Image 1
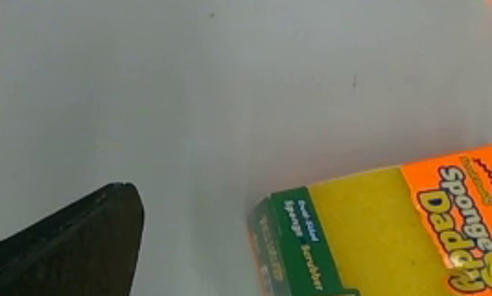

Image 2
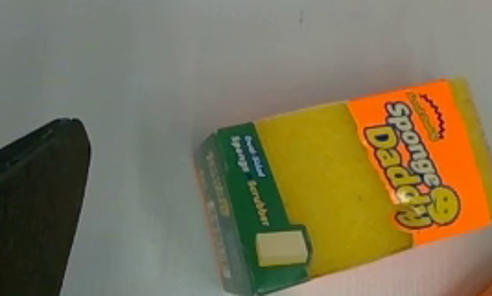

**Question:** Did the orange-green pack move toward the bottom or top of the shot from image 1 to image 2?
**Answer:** top

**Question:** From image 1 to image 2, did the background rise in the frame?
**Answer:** yes

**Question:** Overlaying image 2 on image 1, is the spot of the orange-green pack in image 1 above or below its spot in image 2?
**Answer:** below

